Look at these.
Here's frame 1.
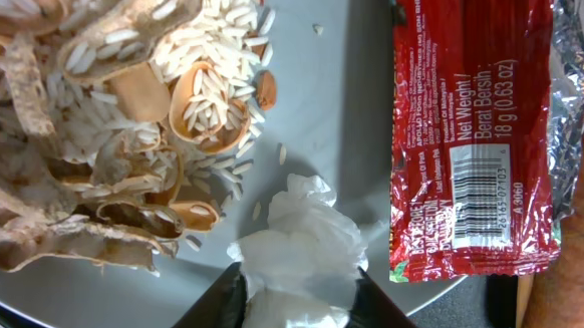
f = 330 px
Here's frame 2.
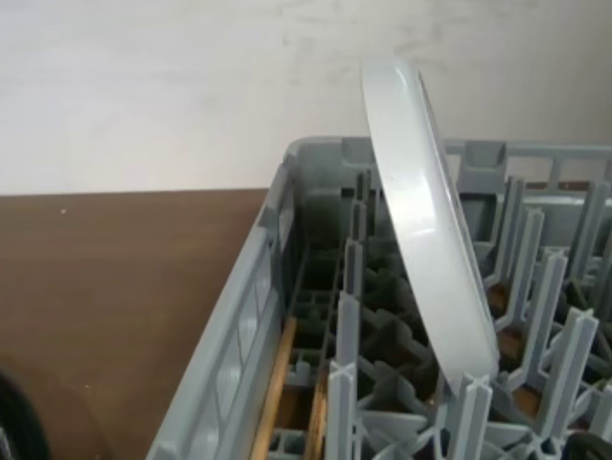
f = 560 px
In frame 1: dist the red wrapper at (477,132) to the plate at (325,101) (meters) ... 0.045
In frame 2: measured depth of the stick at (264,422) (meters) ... 0.294
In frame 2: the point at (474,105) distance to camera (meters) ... 0.597
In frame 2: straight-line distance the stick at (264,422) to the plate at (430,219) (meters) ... 0.145
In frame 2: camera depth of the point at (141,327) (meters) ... 0.408
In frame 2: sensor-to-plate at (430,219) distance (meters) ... 0.225
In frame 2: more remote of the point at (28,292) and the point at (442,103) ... point at (442,103)
